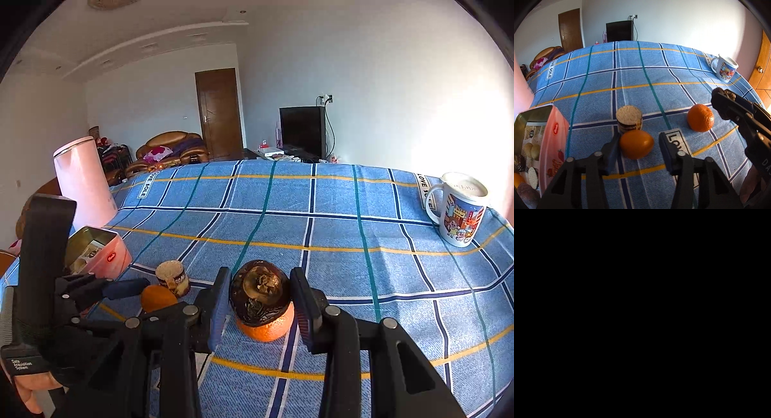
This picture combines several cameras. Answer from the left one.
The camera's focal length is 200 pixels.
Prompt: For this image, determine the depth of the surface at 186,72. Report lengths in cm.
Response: The depth is 306.7 centimetres.

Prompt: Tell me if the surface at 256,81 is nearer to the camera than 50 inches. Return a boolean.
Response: False

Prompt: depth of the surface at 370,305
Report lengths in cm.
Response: The surface at 370,305 sits about 15.6 centimetres away.

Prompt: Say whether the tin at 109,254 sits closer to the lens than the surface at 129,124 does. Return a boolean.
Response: True

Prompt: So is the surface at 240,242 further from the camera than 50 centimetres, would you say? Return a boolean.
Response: False

